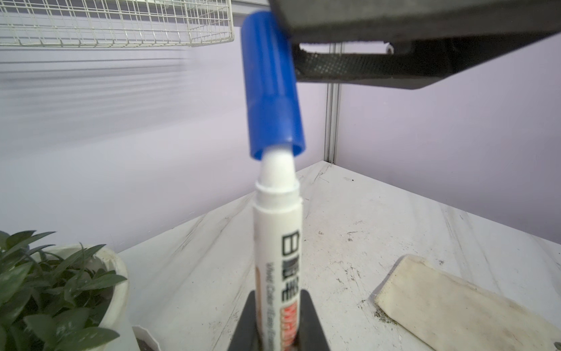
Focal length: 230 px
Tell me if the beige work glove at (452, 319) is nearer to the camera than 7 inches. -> No
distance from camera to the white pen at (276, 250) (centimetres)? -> The depth is 5.2 centimetres.
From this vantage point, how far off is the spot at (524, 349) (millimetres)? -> Roughly 250 millimetres from the viewpoint.
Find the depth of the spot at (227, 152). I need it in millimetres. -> About 535 millimetres from the camera.
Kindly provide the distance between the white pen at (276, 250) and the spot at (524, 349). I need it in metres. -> Close to 0.373 metres.
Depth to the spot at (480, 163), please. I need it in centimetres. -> 49.9 centimetres from the camera.
